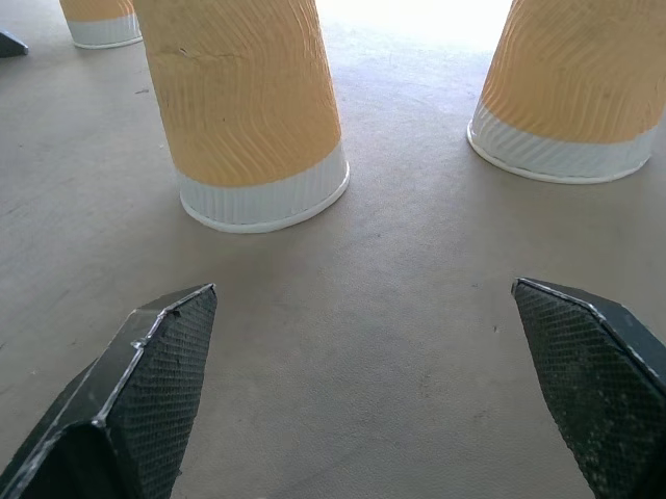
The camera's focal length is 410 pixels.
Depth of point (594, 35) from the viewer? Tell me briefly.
Somewhere near 143 millimeters.

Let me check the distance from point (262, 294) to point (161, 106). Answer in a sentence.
I'd say 82 millimeters.

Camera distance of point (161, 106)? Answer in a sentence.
The depth is 155 millimeters.

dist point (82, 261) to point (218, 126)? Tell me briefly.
About 73 millimeters, straight-line.

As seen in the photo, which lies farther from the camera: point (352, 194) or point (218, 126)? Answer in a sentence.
The more distant is point (352, 194).

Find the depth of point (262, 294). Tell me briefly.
Depth: 140 millimeters.

